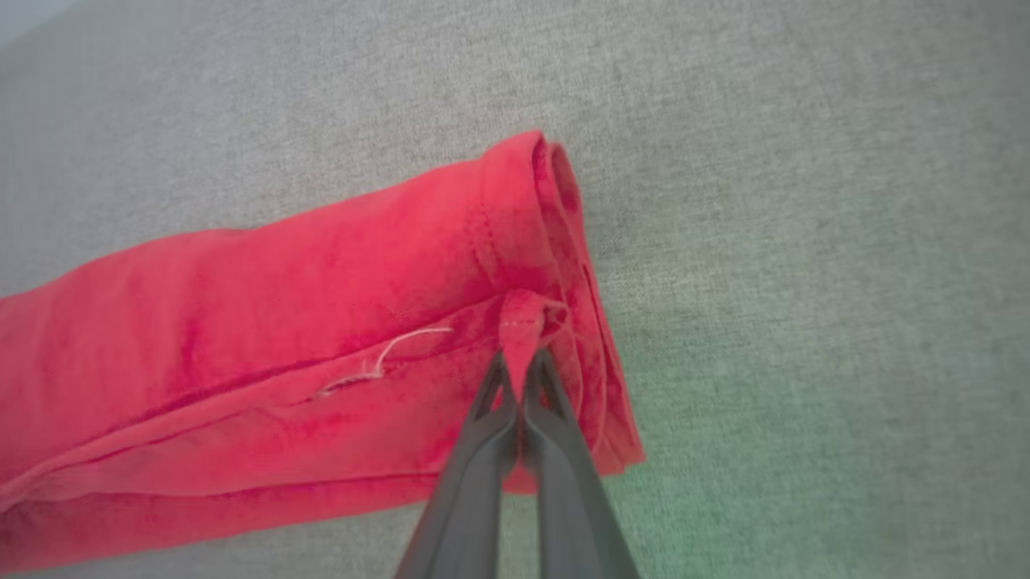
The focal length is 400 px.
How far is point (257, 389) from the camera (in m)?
0.113
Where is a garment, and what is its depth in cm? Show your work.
Pixel: (242, 321)
Opposite edges: (274, 223), (323, 519)
Apparent size = √((323 − 274)² + (519 − 223)²) = 300 px
Actual size ≈ 9.5 cm
Distance = focal length × actual size / apparent size = 400 × 9.5 / 300 = 12.7 cm
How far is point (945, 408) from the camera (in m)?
0.095
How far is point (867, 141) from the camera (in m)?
0.109
